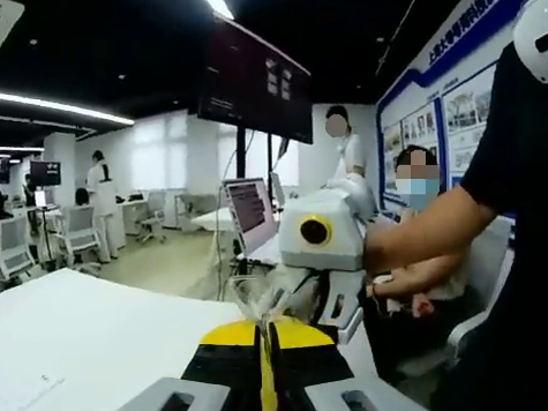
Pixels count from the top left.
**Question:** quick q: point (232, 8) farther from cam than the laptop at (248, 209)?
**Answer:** yes

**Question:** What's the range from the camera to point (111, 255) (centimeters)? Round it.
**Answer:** 319cm

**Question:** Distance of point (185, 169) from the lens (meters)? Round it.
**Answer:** 4.98m

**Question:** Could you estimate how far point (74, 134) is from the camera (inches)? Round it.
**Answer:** 194in

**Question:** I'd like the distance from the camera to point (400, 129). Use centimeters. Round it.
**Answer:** 303cm

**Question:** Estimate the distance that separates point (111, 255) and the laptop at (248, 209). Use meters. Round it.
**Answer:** 3.50m

